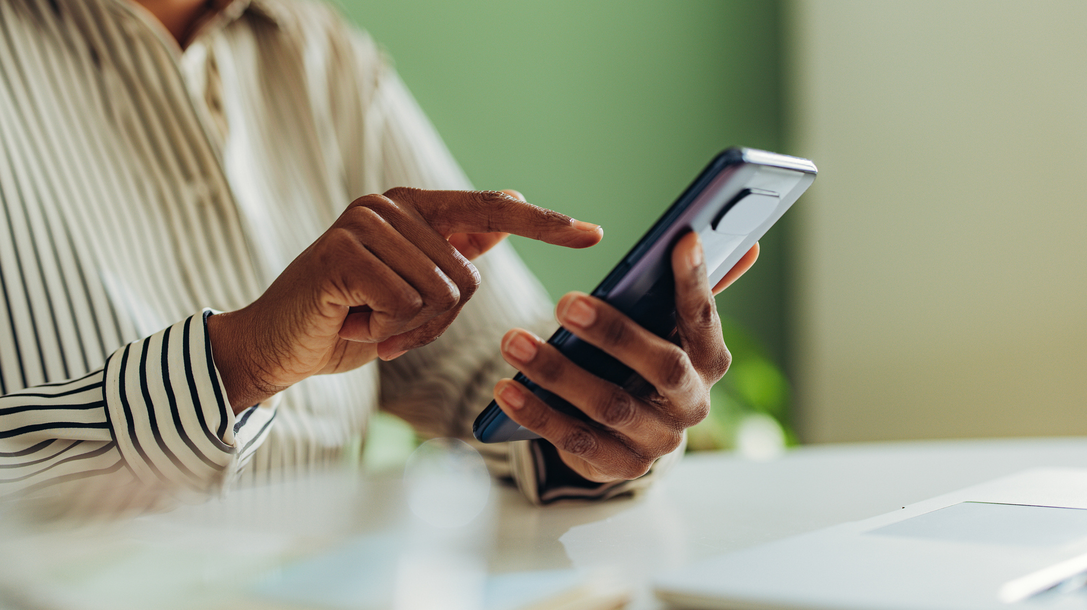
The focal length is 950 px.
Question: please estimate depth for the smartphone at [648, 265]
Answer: 359 millimetres

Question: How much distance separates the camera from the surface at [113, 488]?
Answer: 452 millimetres

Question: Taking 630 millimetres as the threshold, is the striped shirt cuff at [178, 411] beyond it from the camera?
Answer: Nope

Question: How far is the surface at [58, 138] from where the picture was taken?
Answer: 600 millimetres

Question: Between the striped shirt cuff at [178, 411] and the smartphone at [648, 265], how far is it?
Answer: 215 millimetres

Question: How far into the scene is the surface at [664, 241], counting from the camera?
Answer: 353 millimetres

